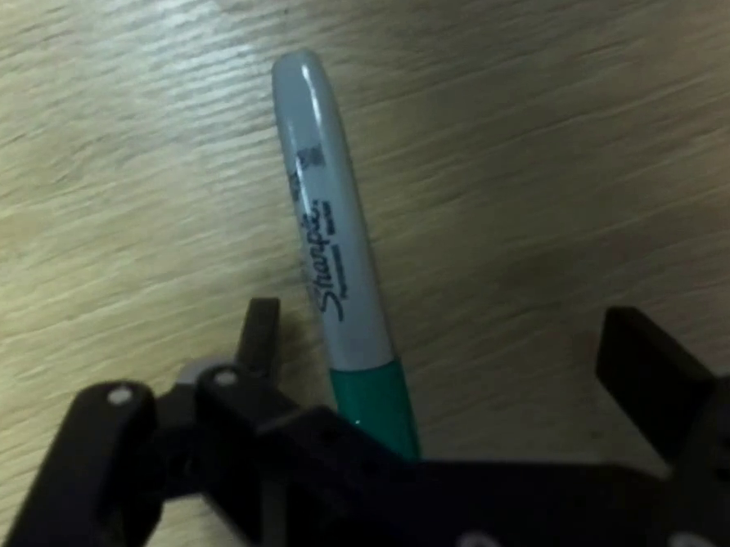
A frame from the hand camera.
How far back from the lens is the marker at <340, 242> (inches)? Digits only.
6.4
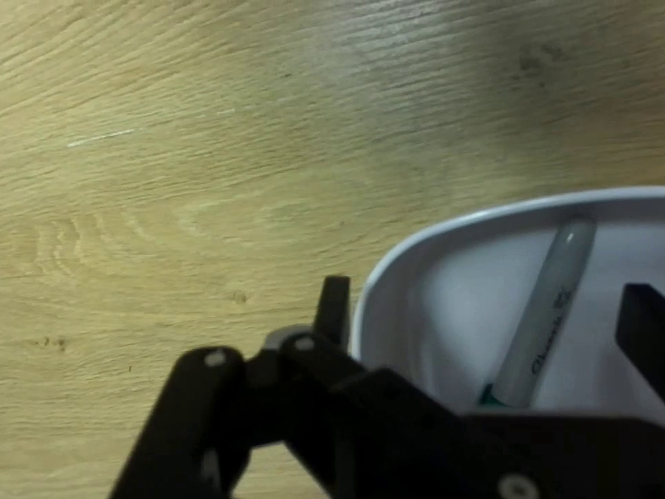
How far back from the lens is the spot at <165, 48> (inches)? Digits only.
10.2
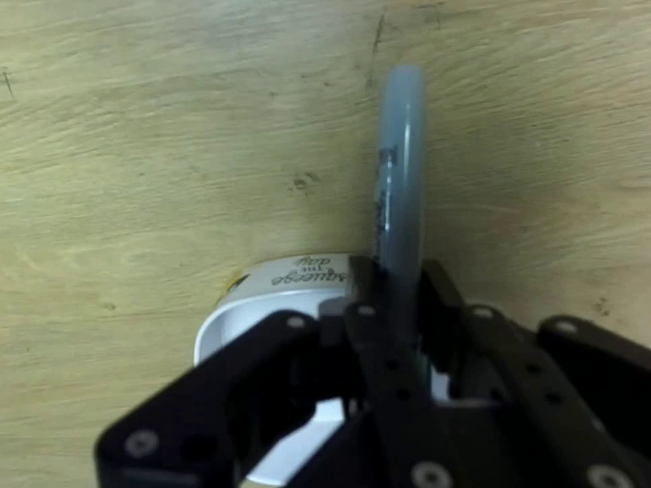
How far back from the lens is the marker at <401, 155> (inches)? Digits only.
6.2
